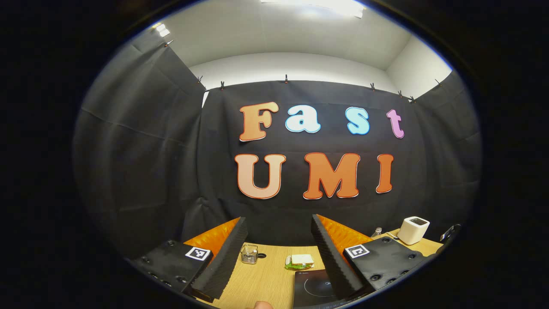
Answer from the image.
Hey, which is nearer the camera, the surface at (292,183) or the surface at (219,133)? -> The surface at (292,183)
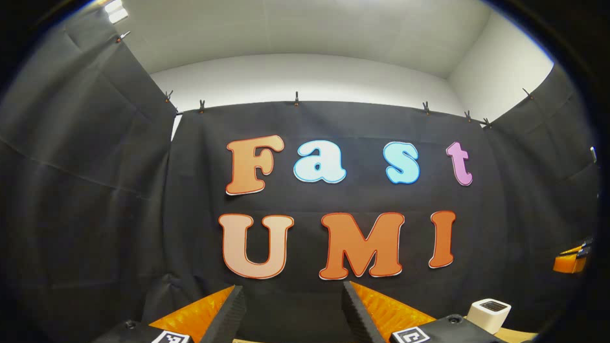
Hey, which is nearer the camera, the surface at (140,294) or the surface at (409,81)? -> The surface at (140,294)
